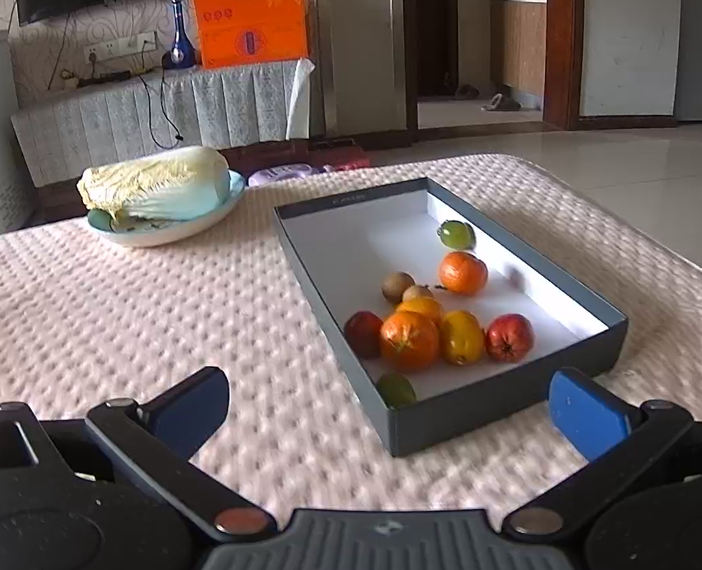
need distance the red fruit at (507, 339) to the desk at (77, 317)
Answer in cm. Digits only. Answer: 37.5
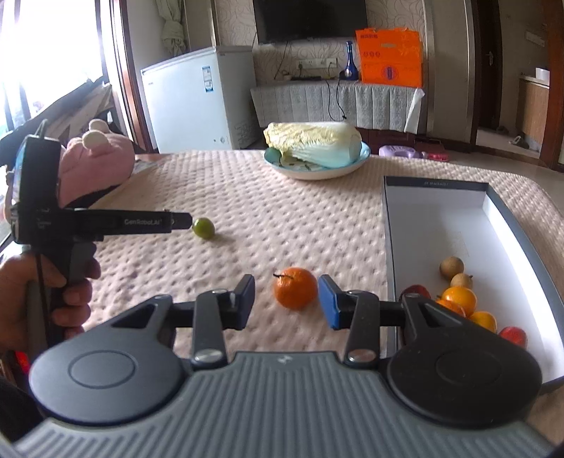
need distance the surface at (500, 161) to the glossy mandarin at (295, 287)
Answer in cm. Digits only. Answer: 231.5
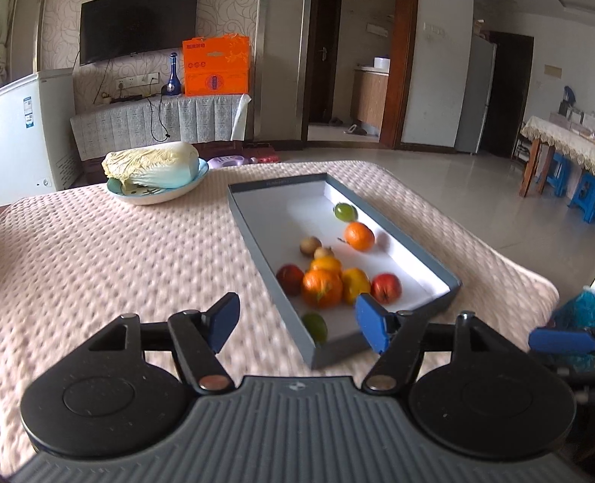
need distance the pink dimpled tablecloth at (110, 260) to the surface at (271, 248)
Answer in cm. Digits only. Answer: 21.7
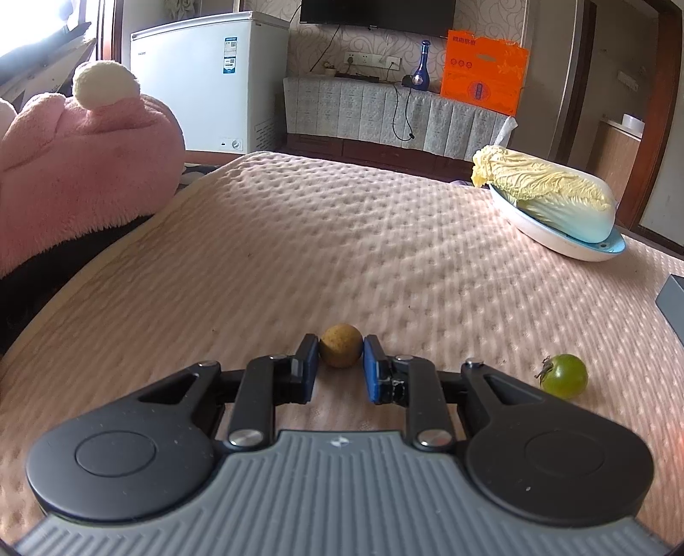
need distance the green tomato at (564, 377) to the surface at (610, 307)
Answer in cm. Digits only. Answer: 15.9
